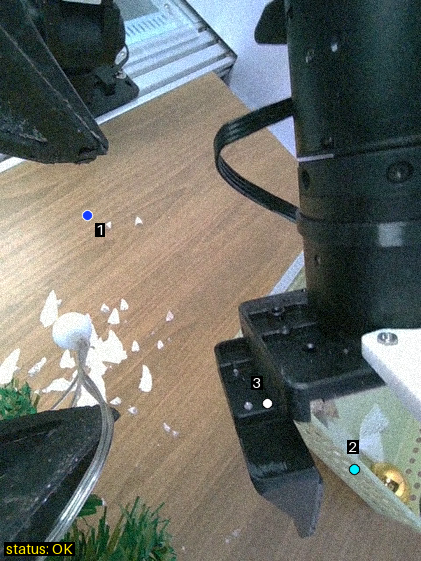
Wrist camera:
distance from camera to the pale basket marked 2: 34.8 centimetres
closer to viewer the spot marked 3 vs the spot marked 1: the spot marked 3
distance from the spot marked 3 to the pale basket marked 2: 30.0 centimetres
